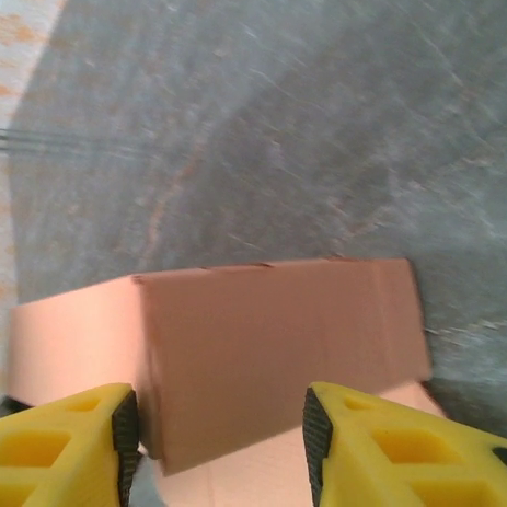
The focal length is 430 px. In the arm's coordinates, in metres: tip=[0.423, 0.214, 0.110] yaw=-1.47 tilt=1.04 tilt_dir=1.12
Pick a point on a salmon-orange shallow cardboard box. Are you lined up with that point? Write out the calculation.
Salmon-orange shallow cardboard box: at (220, 348)
Spot straight below the gripper: (220, 401)
Error right in the image ≈ -0.001 m
Error up in the image ≈ 0.011 m
Image right, in the arm's axes = (cos(yaw), sin(yaw)) = (cos(-1.47), sin(-1.47)) = (0.101, -0.995)
Image up, in the arm's axes = (-sin(yaw), cos(yaw)) = (0.995, 0.101)
Move = error right × image right + error up × image up = -0.001 × (0.101, -0.995) + 0.011 × (0.995, 0.101) = (0.011, 0.002) m
Goal = tip + move = (0.423, 0.214) + (0.011, 0.002) = (0.434, 0.216) m
Distance to move = √(0.011² + 0.002²) = 0.011 m
Lined up (within 0.02 m)? 0.011 < 0.02, so yes
